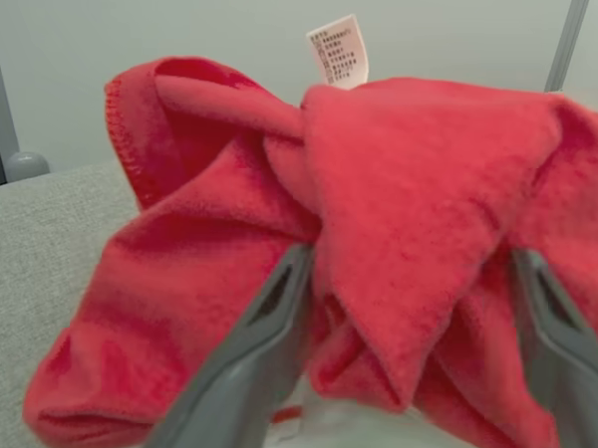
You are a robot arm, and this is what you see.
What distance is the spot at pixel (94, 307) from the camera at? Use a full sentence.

The camera sees the spot at pixel (94, 307) at a depth of 5.2 inches.

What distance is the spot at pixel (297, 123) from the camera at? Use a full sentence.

The camera sees the spot at pixel (297, 123) at a depth of 4.7 inches.

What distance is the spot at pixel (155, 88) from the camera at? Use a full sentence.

The camera sees the spot at pixel (155, 88) at a depth of 5.8 inches.

